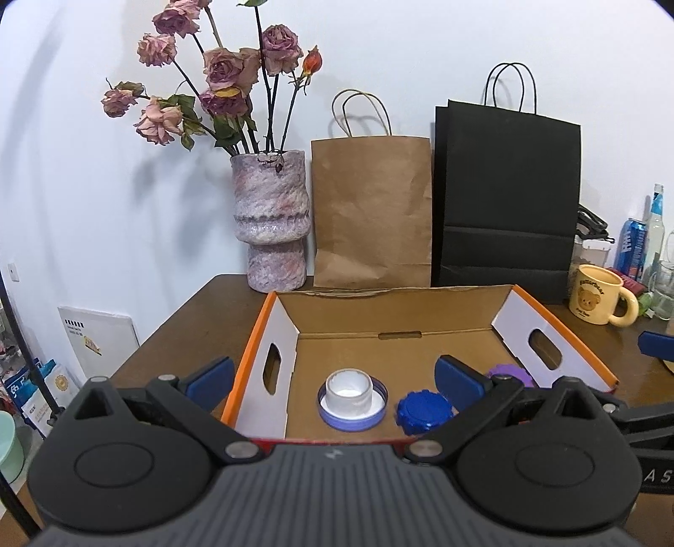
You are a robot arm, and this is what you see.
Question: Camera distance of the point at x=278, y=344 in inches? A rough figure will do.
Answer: around 13 inches

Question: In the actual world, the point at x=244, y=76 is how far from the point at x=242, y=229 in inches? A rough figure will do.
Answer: around 10 inches

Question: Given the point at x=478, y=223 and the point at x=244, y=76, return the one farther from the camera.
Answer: the point at x=478, y=223

